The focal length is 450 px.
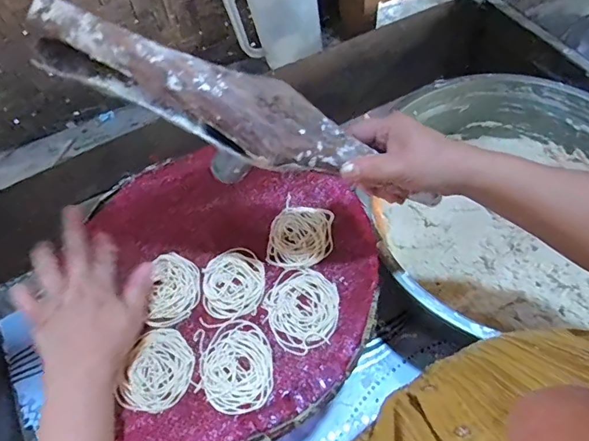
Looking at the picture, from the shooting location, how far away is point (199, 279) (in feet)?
1.59

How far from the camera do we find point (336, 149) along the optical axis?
35.3 centimetres

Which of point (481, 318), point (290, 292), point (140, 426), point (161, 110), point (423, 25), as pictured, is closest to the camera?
point (161, 110)

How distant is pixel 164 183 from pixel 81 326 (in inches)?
8.16

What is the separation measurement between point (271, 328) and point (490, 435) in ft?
0.75

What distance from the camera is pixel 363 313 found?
17.81 inches

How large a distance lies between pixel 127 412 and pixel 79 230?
178 mm

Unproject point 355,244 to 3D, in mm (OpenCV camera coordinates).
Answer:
(66, 26, 487)

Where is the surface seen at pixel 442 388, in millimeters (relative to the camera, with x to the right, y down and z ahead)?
(119, 136, 362)

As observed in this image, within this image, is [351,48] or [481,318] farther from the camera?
[351,48]

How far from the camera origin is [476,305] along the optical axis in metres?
0.60

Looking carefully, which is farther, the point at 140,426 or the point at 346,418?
the point at 346,418

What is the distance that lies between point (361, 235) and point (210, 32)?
48.0 centimetres

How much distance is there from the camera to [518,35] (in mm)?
725

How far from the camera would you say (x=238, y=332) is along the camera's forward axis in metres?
0.46

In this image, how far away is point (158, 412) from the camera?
1.379 feet

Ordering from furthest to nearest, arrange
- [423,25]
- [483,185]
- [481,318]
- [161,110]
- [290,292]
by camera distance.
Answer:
[423,25], [481,318], [290,292], [483,185], [161,110]

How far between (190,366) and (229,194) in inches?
7.84

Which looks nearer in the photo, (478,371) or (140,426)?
(478,371)

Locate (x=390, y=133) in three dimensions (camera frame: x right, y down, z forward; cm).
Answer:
(8.1, -7.3, 37.6)

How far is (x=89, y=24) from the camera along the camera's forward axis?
29.4 centimetres

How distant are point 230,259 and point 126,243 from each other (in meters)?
0.12

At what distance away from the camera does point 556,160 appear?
0.68 meters
